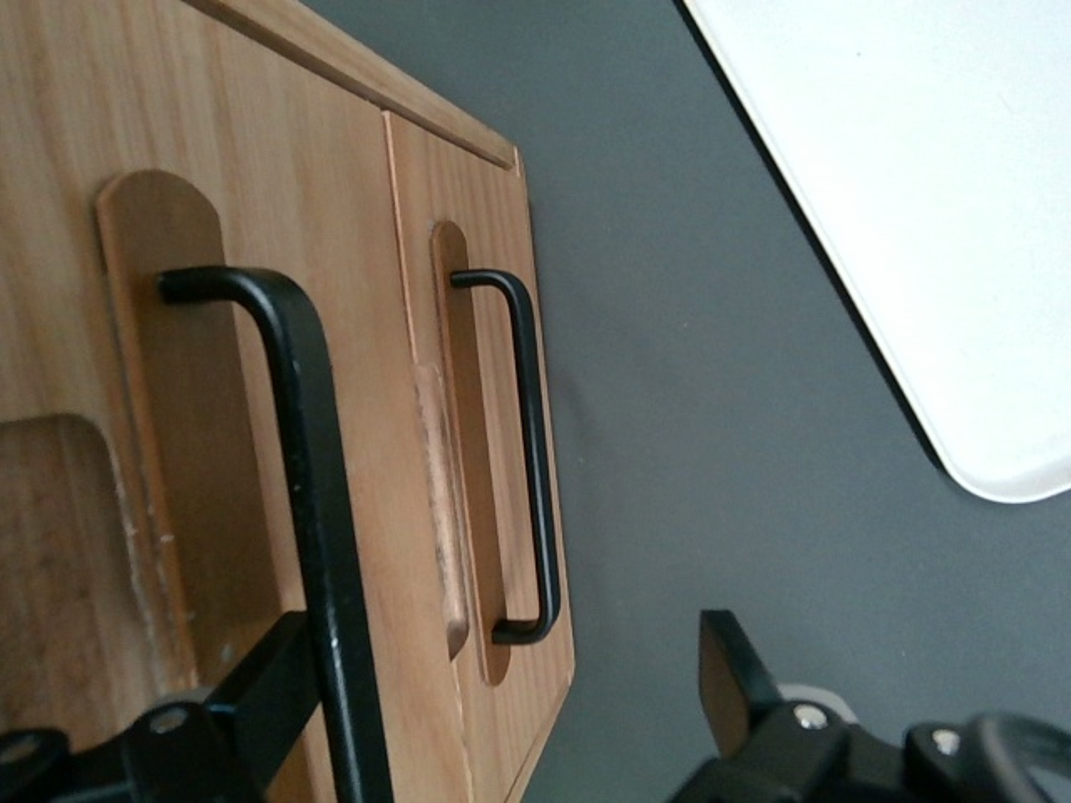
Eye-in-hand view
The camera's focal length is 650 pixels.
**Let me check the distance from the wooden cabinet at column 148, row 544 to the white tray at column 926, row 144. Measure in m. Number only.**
0.383

